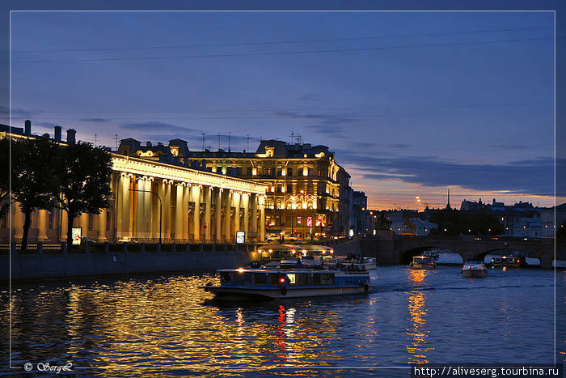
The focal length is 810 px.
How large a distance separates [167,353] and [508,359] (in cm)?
1561

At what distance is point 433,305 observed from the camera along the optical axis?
208ft

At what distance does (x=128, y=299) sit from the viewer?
59.9 meters

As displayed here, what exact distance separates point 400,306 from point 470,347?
21685 mm

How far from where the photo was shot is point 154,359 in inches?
1373

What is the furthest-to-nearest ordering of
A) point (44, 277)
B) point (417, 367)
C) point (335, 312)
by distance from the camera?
point (44, 277) → point (335, 312) → point (417, 367)

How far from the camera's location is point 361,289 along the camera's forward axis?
72.4 metres

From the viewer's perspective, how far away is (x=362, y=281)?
2884 inches

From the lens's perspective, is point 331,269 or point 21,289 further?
point 331,269

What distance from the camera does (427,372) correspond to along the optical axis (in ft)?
108

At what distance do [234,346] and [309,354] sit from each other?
12.6ft

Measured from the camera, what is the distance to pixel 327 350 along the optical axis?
3894cm

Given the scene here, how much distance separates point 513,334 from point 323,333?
10825mm

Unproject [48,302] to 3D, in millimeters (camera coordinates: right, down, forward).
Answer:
(-15869, 7648, 54656)

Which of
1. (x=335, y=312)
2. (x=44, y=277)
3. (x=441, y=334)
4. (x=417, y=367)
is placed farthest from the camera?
(x=44, y=277)

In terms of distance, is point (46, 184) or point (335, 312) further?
point (46, 184)

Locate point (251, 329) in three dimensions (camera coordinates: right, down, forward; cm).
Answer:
(-183, 805, 4631)

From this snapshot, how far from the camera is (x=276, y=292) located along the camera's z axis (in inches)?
2469

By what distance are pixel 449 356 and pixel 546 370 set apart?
15.3ft

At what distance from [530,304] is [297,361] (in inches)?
1409

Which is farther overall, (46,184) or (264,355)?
(46,184)

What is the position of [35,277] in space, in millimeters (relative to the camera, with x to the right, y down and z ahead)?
(-20889, 7429, 68188)

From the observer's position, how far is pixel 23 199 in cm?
7481
